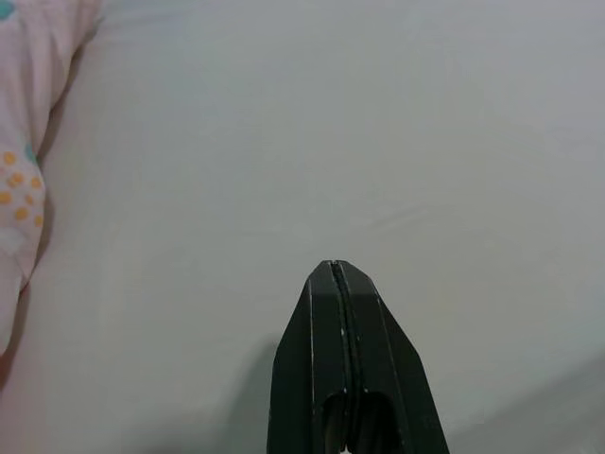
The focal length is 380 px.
The pillow seen at column 28, row 151 is how far from the camera? Tell me briefly.
Roughly 0.249m from the viewpoint.
The surface at column 17, row 181 is how far from the camera? Tell me briefly.
Around 0.226m.
camera to the surface at column 324, row 365 distance pls
Tell me briefly.
It's 0.068m away.
